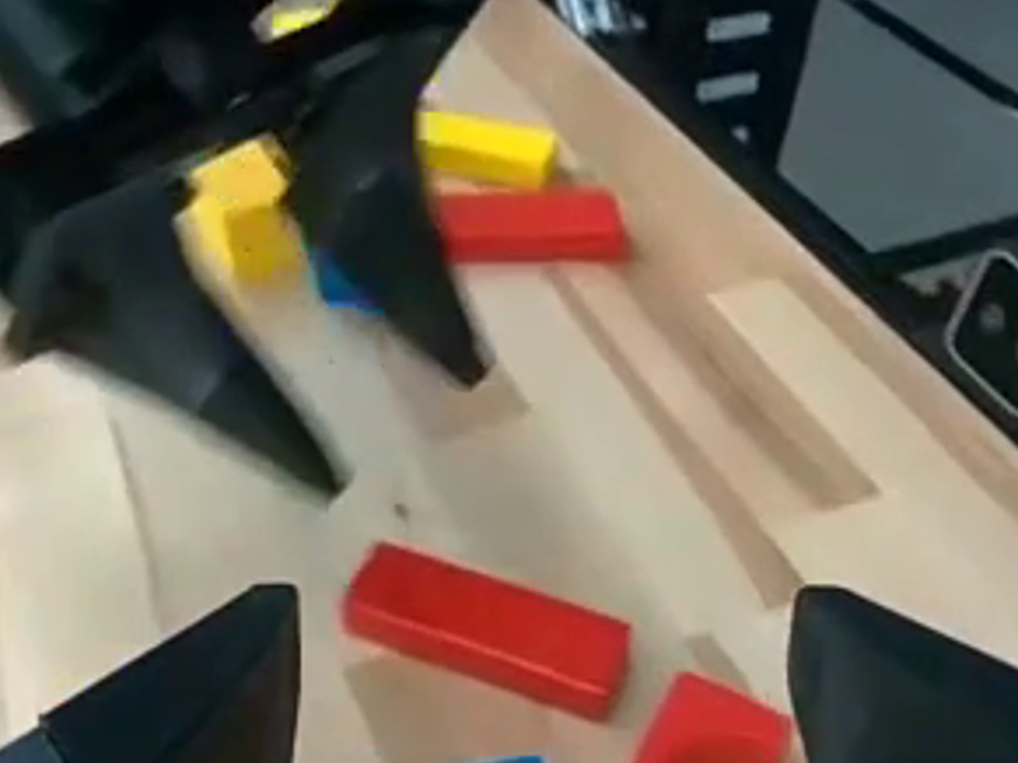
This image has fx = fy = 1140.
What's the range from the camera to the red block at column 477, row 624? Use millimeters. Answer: 300 millimeters
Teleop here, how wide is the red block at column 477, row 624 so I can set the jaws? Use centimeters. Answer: 2.7 centimeters
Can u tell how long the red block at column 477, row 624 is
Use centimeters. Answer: 7.8 centimeters
